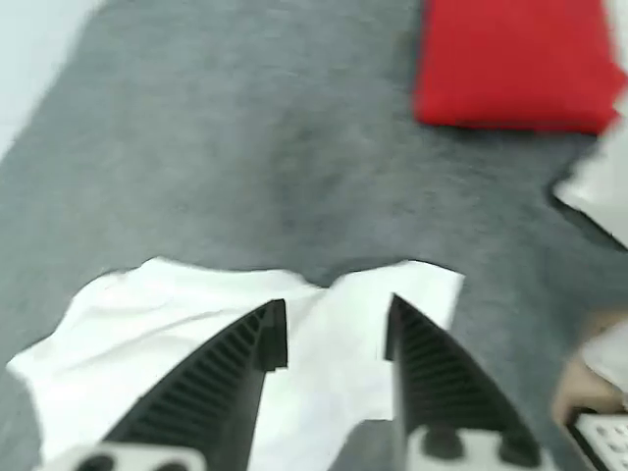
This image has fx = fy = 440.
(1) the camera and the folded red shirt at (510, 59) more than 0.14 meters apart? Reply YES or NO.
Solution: YES
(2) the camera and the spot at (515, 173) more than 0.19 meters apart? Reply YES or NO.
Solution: YES
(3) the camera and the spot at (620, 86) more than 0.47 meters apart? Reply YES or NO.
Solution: NO
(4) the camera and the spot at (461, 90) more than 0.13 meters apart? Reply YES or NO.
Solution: YES
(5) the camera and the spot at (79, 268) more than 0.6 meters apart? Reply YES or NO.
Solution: NO
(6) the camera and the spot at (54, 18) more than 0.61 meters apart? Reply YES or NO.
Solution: NO
